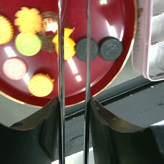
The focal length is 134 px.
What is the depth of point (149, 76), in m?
0.262
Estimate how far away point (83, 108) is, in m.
0.342
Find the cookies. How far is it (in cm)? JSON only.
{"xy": [27, 44], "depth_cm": 24.2}
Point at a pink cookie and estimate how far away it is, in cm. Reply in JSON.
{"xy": [14, 67], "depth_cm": 26.1}
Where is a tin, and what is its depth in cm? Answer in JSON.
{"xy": [141, 41], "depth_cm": 23.2}
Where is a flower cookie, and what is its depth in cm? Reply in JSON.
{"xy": [65, 42], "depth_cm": 24.1}
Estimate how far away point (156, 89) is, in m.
0.318
